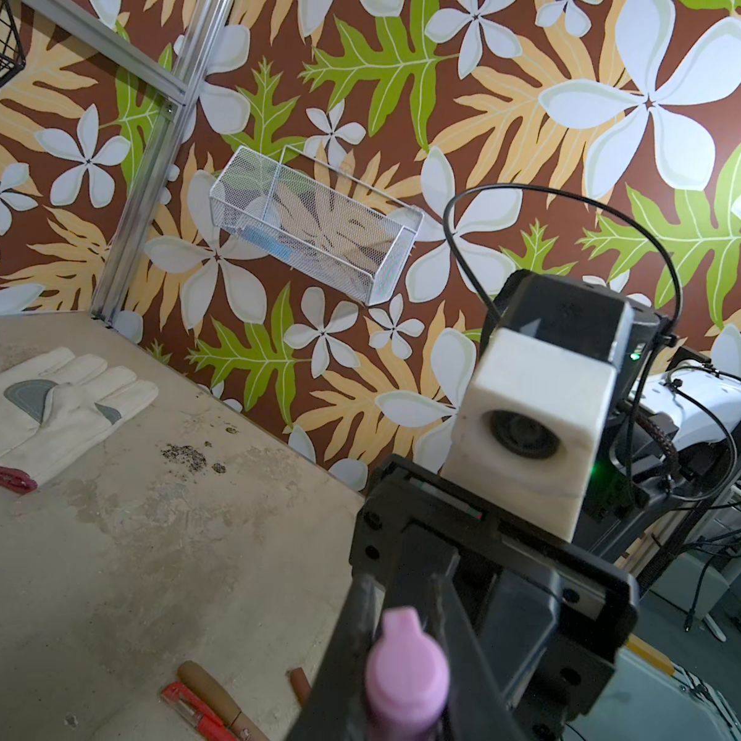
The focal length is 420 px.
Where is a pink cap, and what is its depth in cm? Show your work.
Pixel: (408, 675)
Edges: (365, 673), (449, 673)
Apparent span = 449 - 365 = 84 px
Physical span: about 1.2 cm
Distance from the camera = focal length * physical span / apparent span = 420 * 1.2 / 84 = 6.0 cm
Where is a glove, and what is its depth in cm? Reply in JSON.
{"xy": [16, 425], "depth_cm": 43.5}
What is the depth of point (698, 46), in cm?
56.2
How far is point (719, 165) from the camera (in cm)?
58.1
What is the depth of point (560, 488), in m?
0.106
